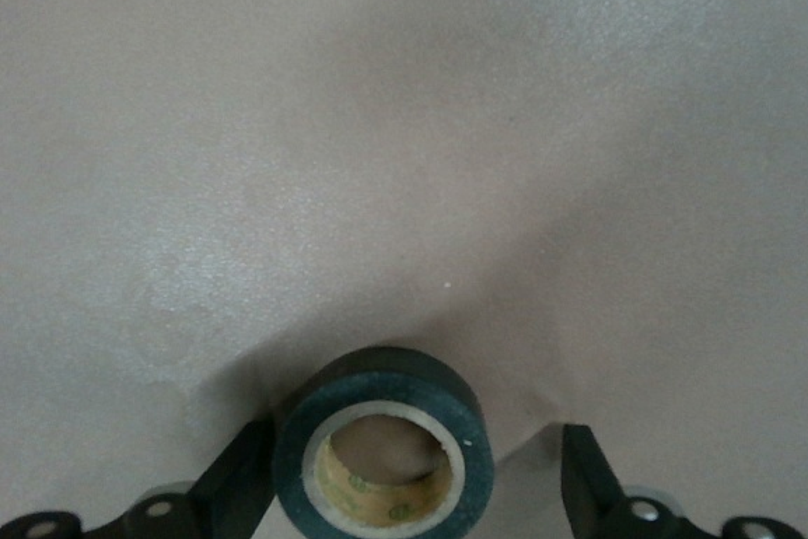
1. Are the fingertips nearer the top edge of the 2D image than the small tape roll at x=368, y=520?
Yes.
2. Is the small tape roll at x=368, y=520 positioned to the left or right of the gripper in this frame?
Confirmed: left.
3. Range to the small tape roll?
That's 13.4 cm.
